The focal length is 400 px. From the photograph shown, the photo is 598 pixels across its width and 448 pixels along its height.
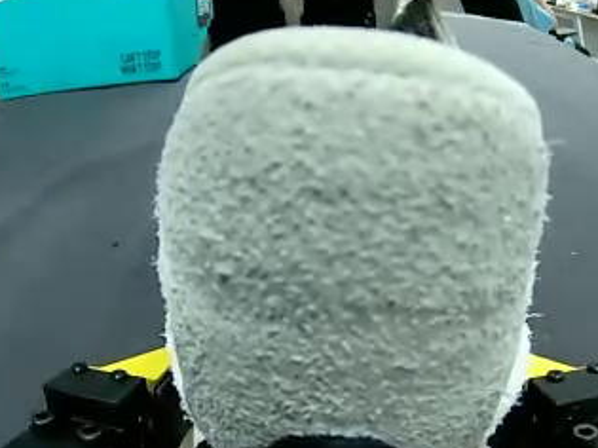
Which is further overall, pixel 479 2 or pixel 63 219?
pixel 479 2

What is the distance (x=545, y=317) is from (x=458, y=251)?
12.8 centimetres

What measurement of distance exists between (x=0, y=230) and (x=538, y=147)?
0.27 meters

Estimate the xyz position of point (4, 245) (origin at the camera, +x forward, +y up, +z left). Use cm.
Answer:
(19.2, -1.6, 17.6)

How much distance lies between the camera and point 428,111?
0.04m

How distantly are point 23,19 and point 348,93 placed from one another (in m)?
0.52

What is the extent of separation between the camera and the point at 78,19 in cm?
36.2

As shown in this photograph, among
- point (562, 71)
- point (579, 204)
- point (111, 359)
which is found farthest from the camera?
point (562, 71)

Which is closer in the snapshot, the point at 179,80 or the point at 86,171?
the point at 86,171

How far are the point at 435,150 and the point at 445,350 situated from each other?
1.11 inches

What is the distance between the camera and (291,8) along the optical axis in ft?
0.35

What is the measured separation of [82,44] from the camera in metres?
0.38

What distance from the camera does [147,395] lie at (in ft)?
0.25

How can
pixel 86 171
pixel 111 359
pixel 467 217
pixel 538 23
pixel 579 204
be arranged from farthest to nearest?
pixel 538 23 → pixel 86 171 → pixel 579 204 → pixel 111 359 → pixel 467 217

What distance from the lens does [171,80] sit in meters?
0.41

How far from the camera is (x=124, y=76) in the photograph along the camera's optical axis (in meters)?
0.40

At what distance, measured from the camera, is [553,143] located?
10.55 inches

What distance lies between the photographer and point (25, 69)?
401mm

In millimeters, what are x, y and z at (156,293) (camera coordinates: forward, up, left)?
(167, -31, 63)

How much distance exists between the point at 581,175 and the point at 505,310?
0.805 feet

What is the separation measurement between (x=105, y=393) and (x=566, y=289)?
7.06 inches

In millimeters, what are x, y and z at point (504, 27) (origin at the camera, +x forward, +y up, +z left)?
(738, 440, -455)
